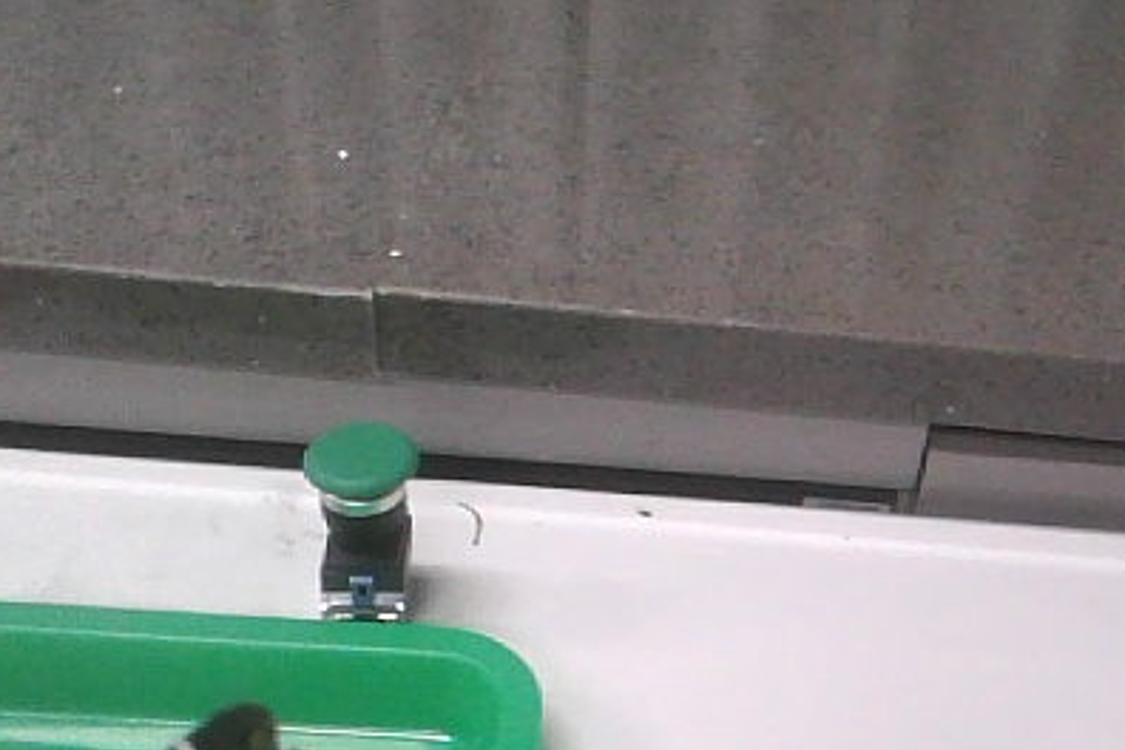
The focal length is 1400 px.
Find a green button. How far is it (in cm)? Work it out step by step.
Location: (359, 461)
Opposite edges: (305, 461), (419, 461)
Size in pixels = 419 - 305 = 114 px
Real size ≈ 3.8 cm
Depth = focal length · real size / size in pixels = 1400 · 3.8 / 114 = 46.7 cm
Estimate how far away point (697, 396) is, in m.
0.563
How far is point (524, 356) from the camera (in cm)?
55.1
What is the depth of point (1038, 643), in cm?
55.4
